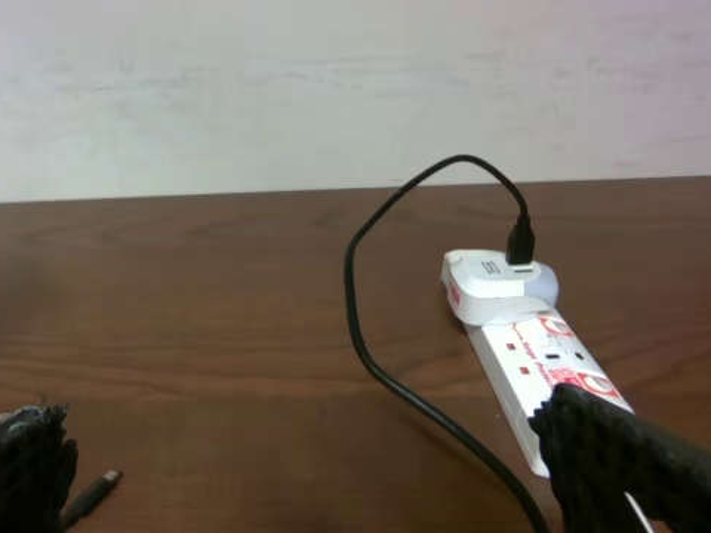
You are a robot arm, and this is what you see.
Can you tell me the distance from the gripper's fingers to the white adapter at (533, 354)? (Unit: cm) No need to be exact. 25 cm.
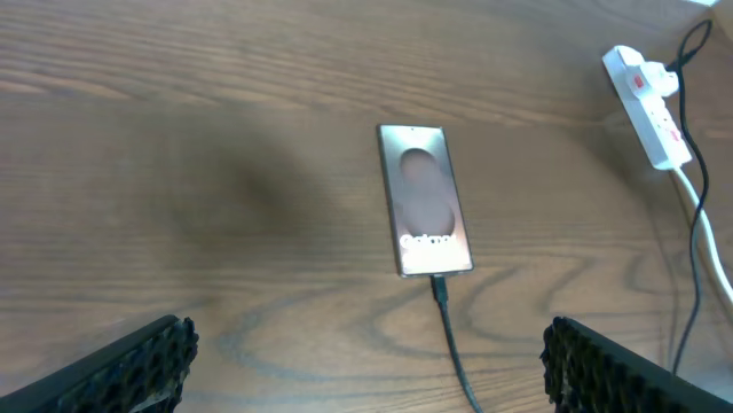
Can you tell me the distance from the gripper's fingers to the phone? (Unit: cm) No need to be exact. 28 cm.
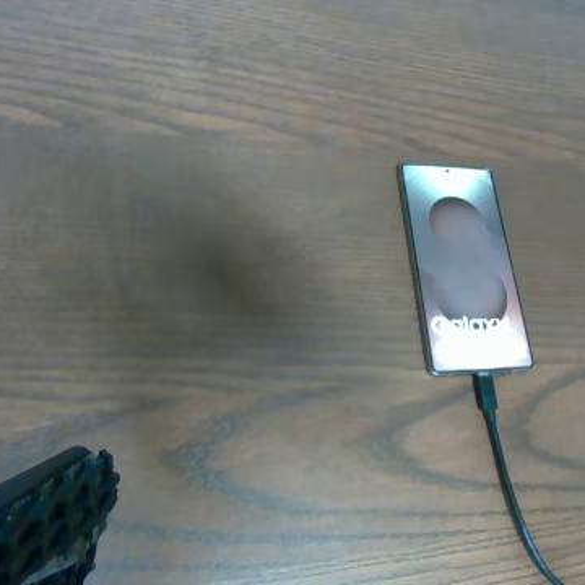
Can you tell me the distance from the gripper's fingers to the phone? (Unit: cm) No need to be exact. 29 cm.
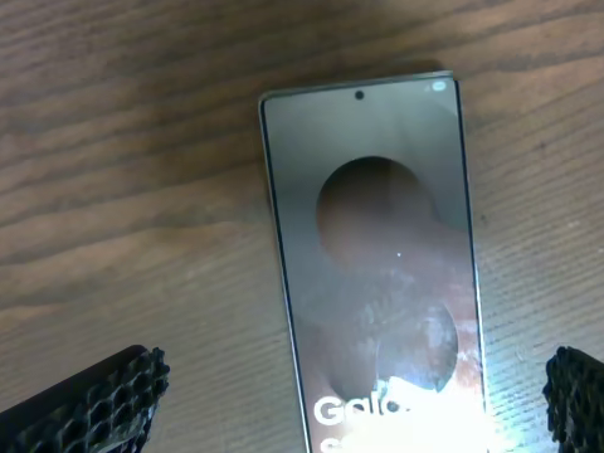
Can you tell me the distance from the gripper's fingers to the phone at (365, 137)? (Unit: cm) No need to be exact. 9 cm.
